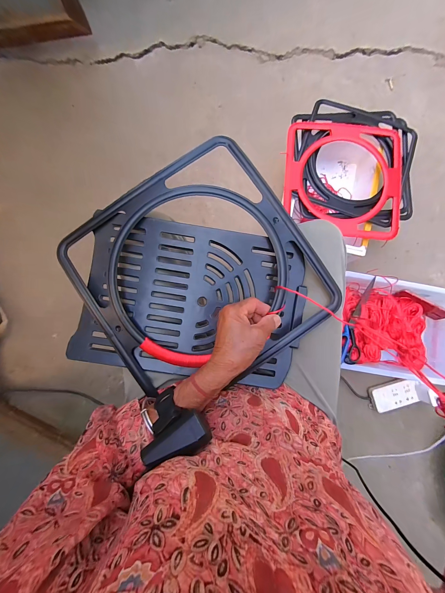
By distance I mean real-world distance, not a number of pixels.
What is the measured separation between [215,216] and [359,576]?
82.3 centimetres

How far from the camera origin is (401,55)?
3.045 feet

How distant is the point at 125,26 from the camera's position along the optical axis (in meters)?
0.883

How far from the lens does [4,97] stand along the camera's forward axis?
0.834 meters

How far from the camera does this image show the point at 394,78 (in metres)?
0.921

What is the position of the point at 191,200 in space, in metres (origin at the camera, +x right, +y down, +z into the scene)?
(-0.108, -0.338, 0.810)

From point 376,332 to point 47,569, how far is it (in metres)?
0.836

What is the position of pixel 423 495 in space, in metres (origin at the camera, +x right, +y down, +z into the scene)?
(0.697, 0.693, 0.798)

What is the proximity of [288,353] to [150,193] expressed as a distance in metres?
0.330

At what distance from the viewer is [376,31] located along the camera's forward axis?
37.34 inches

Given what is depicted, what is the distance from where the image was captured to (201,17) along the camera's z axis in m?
0.882

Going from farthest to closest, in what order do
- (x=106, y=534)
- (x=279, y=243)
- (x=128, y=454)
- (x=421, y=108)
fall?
(x=421, y=108)
(x=279, y=243)
(x=128, y=454)
(x=106, y=534)

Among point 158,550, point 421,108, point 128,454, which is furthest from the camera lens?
point 421,108

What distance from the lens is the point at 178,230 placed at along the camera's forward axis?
368 mm

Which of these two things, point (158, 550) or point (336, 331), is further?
point (336, 331)

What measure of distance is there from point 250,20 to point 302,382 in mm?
1308

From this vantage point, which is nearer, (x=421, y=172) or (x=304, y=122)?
(x=304, y=122)

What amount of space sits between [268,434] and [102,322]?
0.275 meters

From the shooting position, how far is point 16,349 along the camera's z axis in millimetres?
781

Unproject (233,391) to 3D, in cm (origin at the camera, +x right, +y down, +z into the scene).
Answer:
(1.6, 13.7, 33.1)

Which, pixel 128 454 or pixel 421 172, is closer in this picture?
pixel 128 454

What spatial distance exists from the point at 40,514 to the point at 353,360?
0.764m

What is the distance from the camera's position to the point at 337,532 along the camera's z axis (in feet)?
0.569
